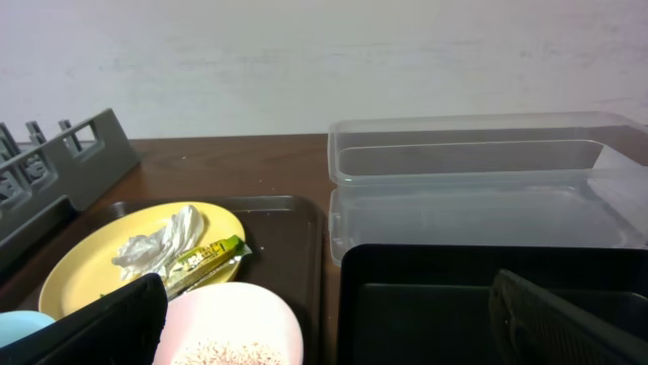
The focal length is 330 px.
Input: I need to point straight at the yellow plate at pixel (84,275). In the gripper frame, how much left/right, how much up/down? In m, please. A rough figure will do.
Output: The in-plane displacement from the gripper axis to the yellow plate at pixel (84,275) amounts to 0.24 m left and 0.15 m down.
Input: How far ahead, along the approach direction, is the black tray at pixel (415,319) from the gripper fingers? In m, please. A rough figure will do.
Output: The black tray at pixel (415,319) is 0.13 m ahead.
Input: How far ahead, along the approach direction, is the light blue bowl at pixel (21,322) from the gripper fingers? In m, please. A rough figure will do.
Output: The light blue bowl at pixel (21,322) is 0.10 m ahead.
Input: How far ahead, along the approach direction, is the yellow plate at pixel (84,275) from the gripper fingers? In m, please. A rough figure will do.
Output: The yellow plate at pixel (84,275) is 0.18 m ahead.
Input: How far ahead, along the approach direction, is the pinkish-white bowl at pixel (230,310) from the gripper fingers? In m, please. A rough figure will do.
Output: The pinkish-white bowl at pixel (230,310) is 0.11 m ahead.
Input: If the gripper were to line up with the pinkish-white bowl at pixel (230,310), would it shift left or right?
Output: I'd say left.
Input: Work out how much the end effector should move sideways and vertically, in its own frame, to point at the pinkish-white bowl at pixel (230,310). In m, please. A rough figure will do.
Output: Aligning the claw with the pinkish-white bowl at pixel (230,310) in the gripper's own frame takes 0.07 m left and 0.12 m down.
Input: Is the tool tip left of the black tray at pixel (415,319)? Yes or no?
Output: Yes.
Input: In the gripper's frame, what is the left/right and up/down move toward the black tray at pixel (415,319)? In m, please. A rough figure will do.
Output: The sideways and vertical offset from the gripper's axis to the black tray at pixel (415,319) is 0.08 m right and 0.14 m down.
